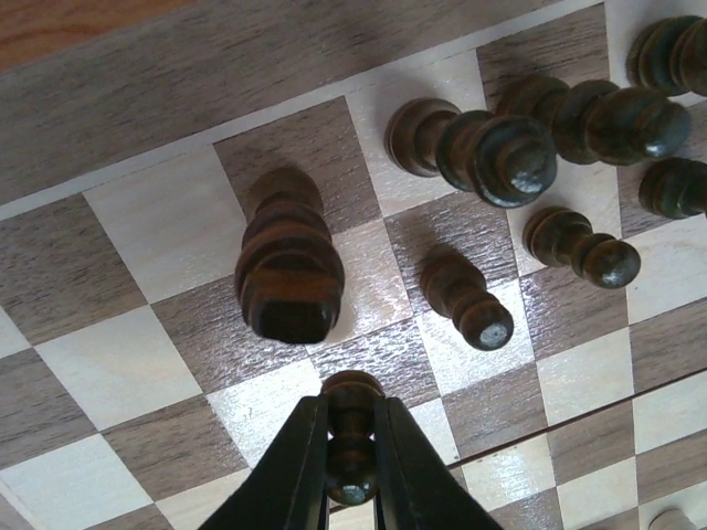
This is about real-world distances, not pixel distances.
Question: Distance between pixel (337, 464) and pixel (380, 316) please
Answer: 41 mm

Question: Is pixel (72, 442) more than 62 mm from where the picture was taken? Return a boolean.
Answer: True

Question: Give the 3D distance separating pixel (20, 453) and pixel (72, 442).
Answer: Around 14 mm, point to point.

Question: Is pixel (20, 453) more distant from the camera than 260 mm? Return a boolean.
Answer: False

